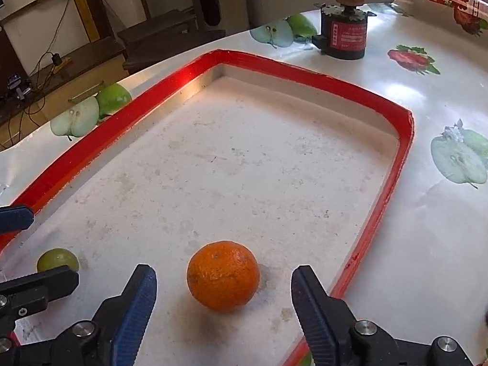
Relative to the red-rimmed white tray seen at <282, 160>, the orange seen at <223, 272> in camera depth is closer.
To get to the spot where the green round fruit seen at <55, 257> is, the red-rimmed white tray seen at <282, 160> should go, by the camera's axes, 5.7in left, 2.5in down and 2.2in back.
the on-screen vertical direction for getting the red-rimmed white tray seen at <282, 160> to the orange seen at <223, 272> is down
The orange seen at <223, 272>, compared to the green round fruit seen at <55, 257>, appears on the right side in the image.
